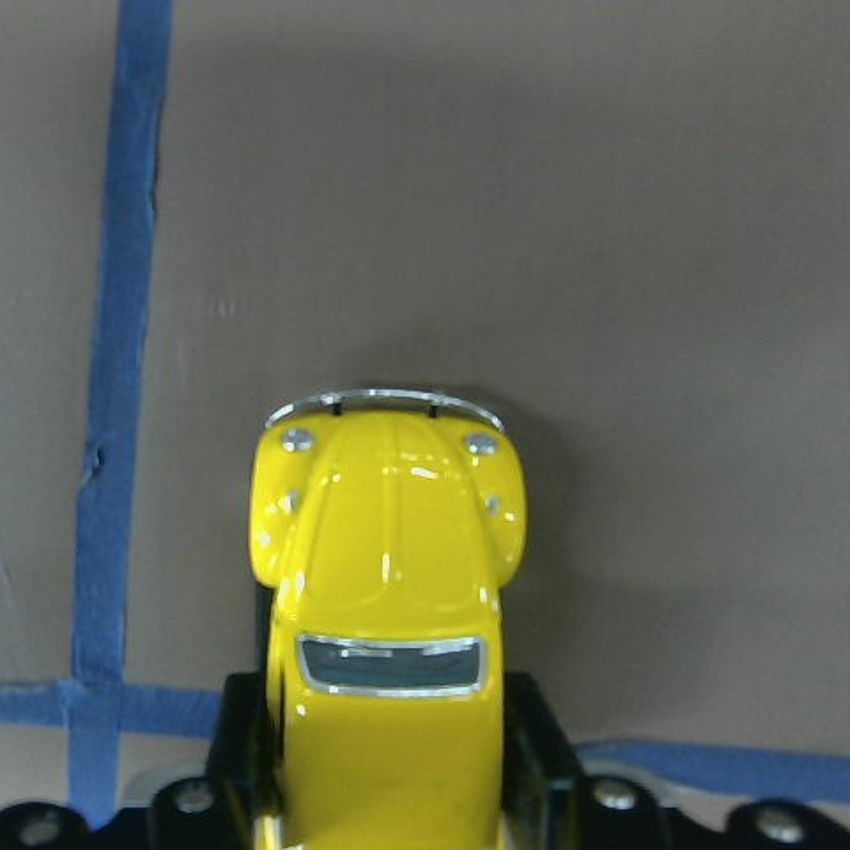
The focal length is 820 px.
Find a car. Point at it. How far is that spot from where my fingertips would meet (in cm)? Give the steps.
Where the fingertips would meet: pixel (378, 722), depth: about 16.0 cm
Car: pixel (386, 491), depth: about 13.9 cm
Ahead = object depth - fingertip depth = 13.9 - 16.0 = -2.1 cm
Right of the fingertips: about 0.0 cm
Down from the fingertips: about -4.7 cm
Straight-line distance = sqrt(ahead^2 + right^2 + down^2) = sqrt((-2.1)^2 + 0.0^2 + (-4.7)^2) = 5.1 cm
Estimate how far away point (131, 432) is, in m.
0.160
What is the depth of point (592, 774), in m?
0.121
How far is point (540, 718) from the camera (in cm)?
13.6
